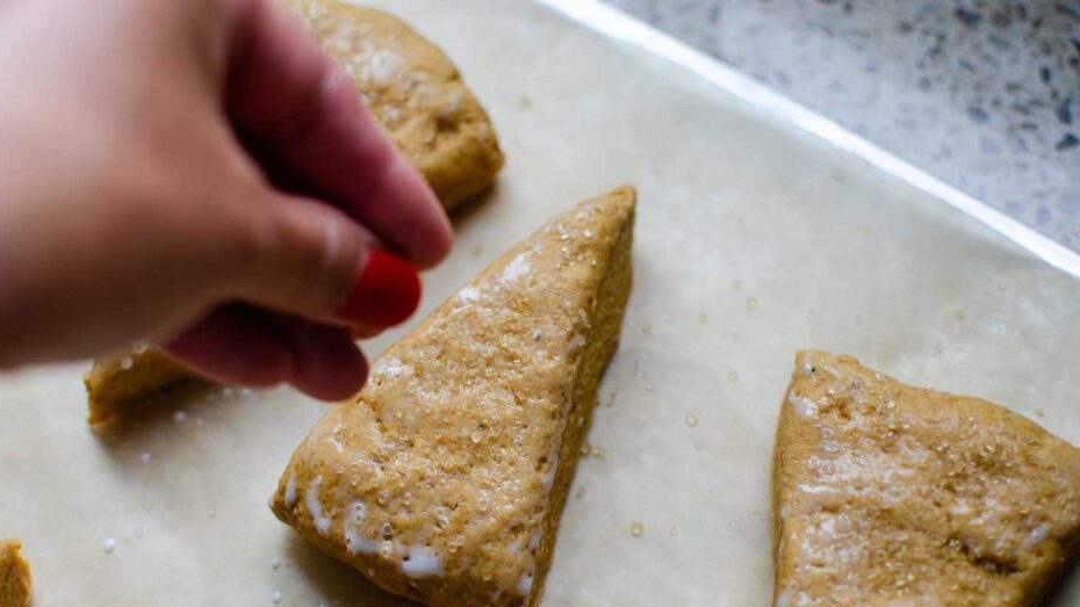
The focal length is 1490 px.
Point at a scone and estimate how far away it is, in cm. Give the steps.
Position in the image: (475, 427)
Edges: (375, 580), (625, 188)
Apparent span = √((625 - 375)² + (580 - 188)²) = 465 px
Real span ≈ 8.8 cm
Distance from the camera = focal length × real span / apparent span = 1490 × 8.8 / 465 = 28.2 cm
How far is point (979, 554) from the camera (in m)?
0.27
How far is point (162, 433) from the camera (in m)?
0.30
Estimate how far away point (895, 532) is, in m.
0.27
